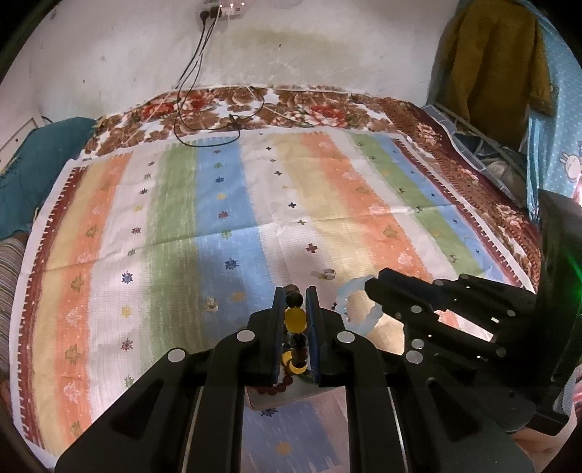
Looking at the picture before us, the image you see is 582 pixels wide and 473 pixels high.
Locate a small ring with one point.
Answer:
(328, 273)

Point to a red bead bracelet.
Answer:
[271,390]

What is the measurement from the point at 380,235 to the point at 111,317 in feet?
1.75

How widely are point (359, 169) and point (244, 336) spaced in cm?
61.9

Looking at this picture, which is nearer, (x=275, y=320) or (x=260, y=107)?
(x=275, y=320)

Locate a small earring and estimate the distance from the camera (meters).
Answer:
[210,302], 0.312 meters

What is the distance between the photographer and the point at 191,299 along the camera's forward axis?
31.0 centimetres

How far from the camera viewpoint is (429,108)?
0.97 meters

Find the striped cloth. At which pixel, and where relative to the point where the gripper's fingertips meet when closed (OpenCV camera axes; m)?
(226, 218), offset (-0.133, -0.077, 0.289)

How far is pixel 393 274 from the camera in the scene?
0.16 m

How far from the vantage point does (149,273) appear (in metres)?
0.32

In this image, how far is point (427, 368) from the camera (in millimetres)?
57

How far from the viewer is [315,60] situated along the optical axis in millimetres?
752

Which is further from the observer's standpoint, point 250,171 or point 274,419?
point 250,171

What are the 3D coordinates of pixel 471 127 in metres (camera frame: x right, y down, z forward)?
(0.941, -0.597, 0.796)

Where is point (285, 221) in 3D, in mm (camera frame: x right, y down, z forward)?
(-17, -35, 431)

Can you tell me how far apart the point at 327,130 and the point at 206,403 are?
2.710ft

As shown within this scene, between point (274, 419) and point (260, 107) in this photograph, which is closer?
point (274, 419)

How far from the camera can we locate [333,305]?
0.33 metres

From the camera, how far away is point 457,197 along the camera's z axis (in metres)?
0.63

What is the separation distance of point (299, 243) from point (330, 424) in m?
0.30
